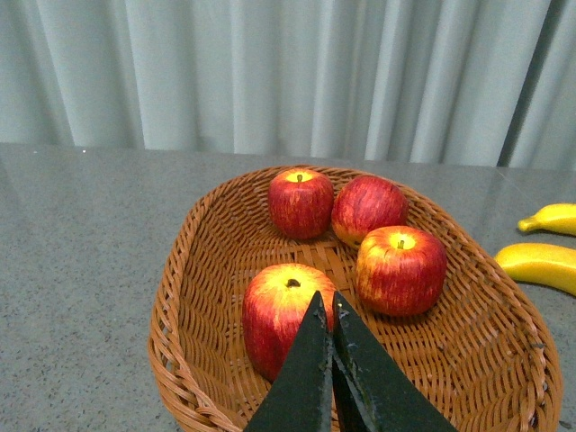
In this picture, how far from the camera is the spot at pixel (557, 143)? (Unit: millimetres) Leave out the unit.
644
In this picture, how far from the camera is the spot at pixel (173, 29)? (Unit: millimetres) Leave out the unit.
573
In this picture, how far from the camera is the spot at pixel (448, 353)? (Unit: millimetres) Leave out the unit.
257
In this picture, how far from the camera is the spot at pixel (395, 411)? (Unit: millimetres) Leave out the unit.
60
